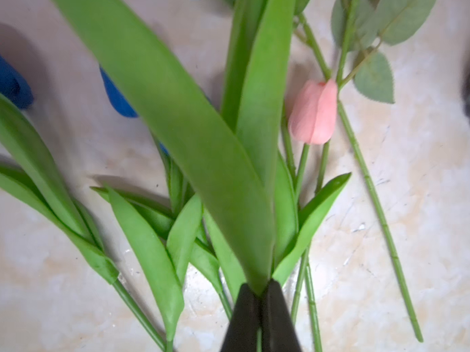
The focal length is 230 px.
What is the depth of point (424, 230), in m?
0.233
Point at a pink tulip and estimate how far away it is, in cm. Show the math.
Pixel: (313, 115)
Opposite edges: (312, 144), (313, 81)
Size in pixels = sqrt((313 - 312)^2 + (144 - 81)^2) = 63 px
True size: about 4.2 cm
Distance from the camera = focal length * true size / size in pixels = 230 * 4.2 / 63 = 15.3 cm
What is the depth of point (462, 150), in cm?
23.6
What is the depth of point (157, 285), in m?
0.148
